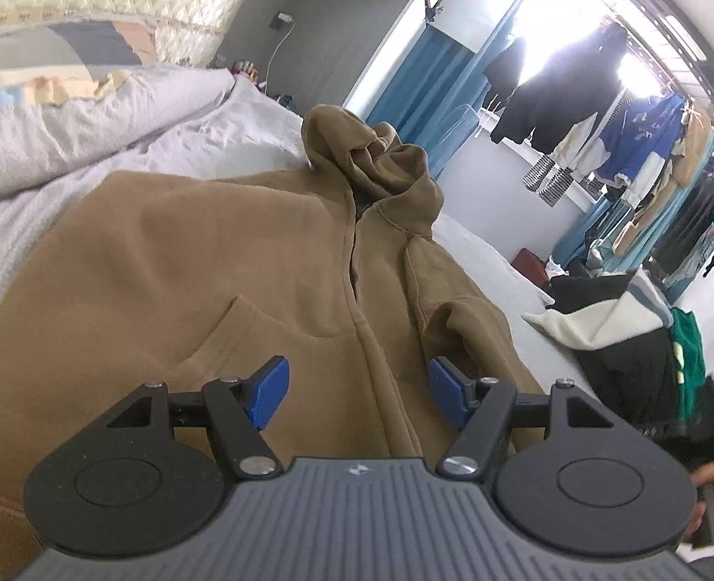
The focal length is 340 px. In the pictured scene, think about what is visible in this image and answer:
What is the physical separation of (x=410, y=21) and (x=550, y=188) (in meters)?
1.199

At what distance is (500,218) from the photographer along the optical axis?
2465 millimetres

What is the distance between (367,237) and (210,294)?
29.4 centimetres

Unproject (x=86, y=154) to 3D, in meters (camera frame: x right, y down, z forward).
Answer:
(-0.316, -0.157, 0.291)

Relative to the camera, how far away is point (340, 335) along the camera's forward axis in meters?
0.309

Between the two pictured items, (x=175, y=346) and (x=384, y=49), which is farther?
(x=384, y=49)

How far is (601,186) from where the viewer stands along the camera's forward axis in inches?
60.52

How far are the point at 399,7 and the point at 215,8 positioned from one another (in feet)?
2.644

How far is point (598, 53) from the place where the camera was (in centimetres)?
100.5

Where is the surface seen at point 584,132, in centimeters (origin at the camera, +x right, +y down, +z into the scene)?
(122.0, -84.6, 142.6)

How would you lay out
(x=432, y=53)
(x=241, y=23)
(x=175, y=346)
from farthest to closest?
(x=432, y=53) → (x=241, y=23) → (x=175, y=346)

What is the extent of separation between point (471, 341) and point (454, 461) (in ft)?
0.858

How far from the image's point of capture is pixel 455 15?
1677mm

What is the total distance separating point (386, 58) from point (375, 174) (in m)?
1.306

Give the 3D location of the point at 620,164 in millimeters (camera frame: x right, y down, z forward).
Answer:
(1321, -627, 1285)

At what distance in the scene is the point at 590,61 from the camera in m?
1.025

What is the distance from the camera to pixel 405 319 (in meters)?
0.399

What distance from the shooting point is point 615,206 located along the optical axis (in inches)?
55.74

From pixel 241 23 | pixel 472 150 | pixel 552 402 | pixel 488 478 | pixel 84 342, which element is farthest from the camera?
pixel 472 150

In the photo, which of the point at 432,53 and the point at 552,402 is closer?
the point at 552,402

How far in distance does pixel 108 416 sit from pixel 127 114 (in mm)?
437

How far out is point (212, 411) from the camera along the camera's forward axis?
8.0 cm

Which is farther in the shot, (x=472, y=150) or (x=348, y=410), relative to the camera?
(x=472, y=150)
